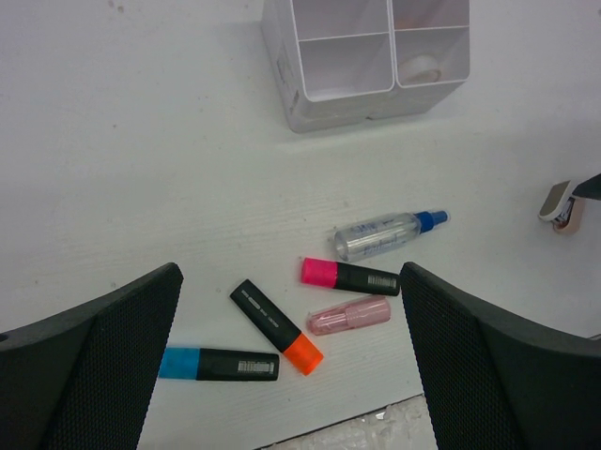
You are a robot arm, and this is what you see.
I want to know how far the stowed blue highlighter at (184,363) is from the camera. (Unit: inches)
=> 12.4 inches
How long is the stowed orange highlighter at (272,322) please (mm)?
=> 104 millimeters
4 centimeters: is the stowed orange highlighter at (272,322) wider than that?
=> No
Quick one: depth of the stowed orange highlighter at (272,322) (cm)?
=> 34.0 centimeters
